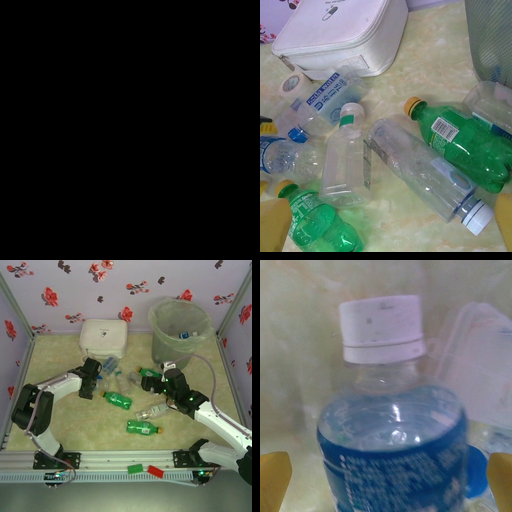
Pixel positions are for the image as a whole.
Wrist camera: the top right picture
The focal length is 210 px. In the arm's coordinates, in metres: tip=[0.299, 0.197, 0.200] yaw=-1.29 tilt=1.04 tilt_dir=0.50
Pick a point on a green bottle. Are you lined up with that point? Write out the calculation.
Green bottle: at (466, 142)
Going straight down, the gripper lands at: (448, 235)
Error right in the picture ≈ 0.041 m
Error up in the picture ≈ 0.086 m
Picture right, in the arm's axes = (cos(yaw), sin(yaw)) = (cos(-1.29), sin(-1.29)) = (0.277, -0.961)
Picture up, in the arm's axes = (-sin(yaw), cos(yaw)) = (0.961, 0.277)
Move = error right · picture right + error up · picture up = 0.041 · (0.277, -0.961) + 0.086 · (0.961, 0.277) = (0.094, -0.016) m
Goal = tip + move = (0.299, 0.197) + (0.094, -0.016) = (0.393, 0.181) m
Length of the move = √(0.094² + (-0.016)²) = 0.095 m
Lined up (within 0.02 m)? 0.095 ≥ 0.02, so no
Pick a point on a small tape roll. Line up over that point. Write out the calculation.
Small tape roll: at (292, 84)
Going straight down, the gripper lands at: (448, 235)
Error right in the picture ≈ -0.274 m
Error up in the picture ≈ 0.296 m
Picture right, in the arm's axes = (cos(yaw), sin(yaw)) = (cos(-1.29), sin(-1.29)) = (0.277, -0.961)
Picture up, in the arm's axes = (-sin(yaw), cos(yaw)) = (0.961, 0.277)
Move = error right · picture right + error up · picture up = -0.274 · (0.277, -0.961) + 0.296 · (0.961, 0.277) = (0.209, 0.345) m
Goal = tip + move = (0.299, 0.197) + (0.209, 0.345) = (0.508, 0.542) m
Length of the move = √(0.209² + 0.345²) = 0.403 m
Lined up before the move (within 0.02 m)? 0.403 ≥ 0.02, so no
